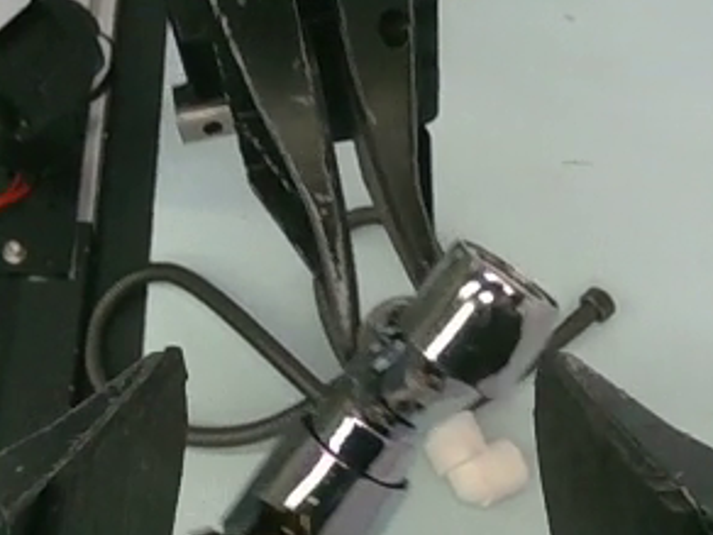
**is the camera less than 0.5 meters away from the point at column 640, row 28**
No.

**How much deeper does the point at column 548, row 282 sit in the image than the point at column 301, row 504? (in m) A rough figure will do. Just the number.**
0.50

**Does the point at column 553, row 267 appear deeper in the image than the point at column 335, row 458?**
Yes.

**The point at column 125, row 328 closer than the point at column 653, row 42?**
Yes.

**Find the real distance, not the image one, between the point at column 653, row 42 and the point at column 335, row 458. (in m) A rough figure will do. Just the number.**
0.69

